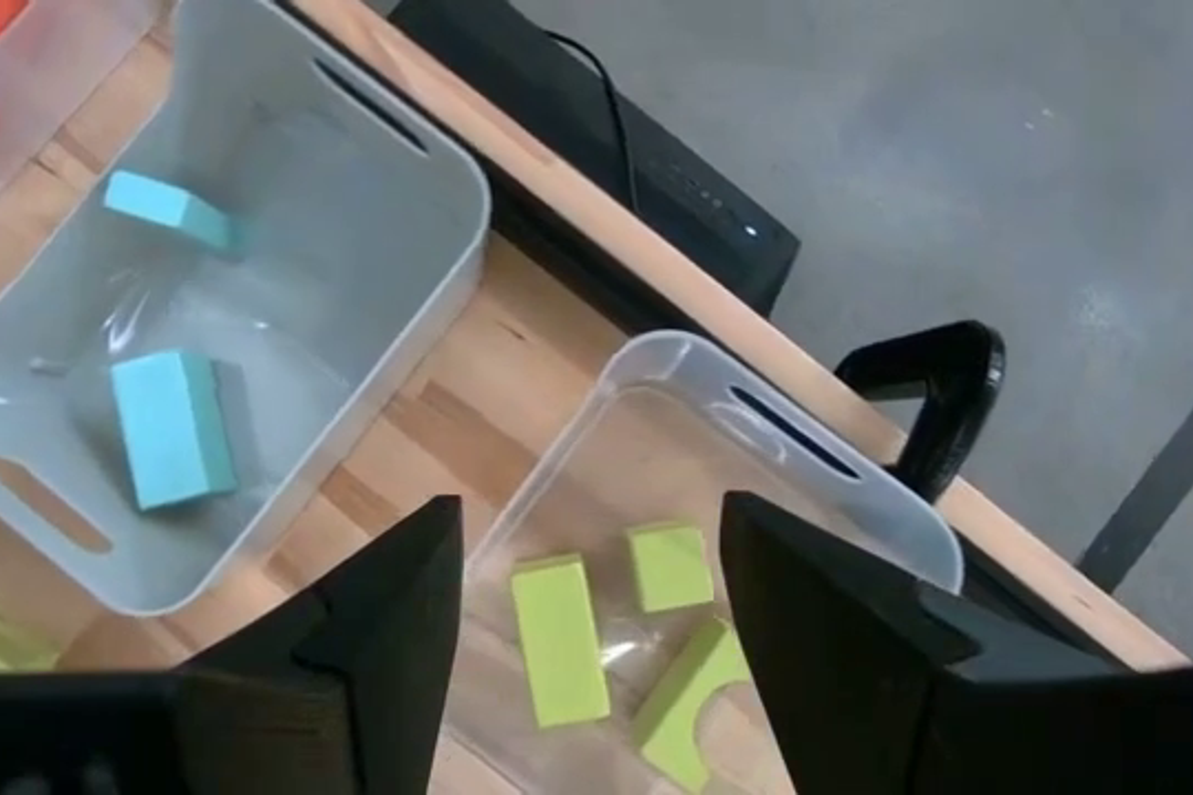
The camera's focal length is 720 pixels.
How wide is the yellow-green block at column 546, row 584, for grasping purposes? A rough figure will do.
3 cm.
Give me a length estimate for the blue block at column 162, row 383. A rough figure will do.
6 cm.
I need the length of the yellow-green block at column 546, row 584. A rough figure will do.
6 cm.
